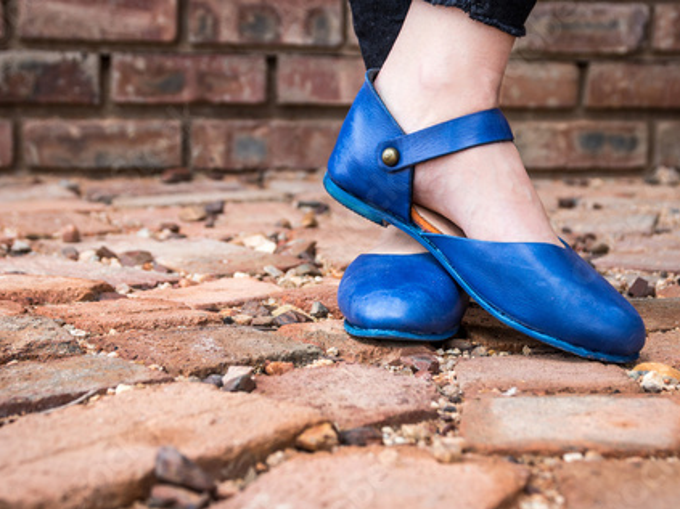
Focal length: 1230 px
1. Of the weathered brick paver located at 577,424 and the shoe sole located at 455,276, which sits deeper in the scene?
the shoe sole
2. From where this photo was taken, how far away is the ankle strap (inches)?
34.9 inches
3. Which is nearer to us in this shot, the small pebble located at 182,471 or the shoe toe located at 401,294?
the small pebble
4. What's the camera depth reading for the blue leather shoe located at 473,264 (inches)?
34.2 inches
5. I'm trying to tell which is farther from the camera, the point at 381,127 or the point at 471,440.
the point at 381,127
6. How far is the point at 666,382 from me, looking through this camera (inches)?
31.5 inches
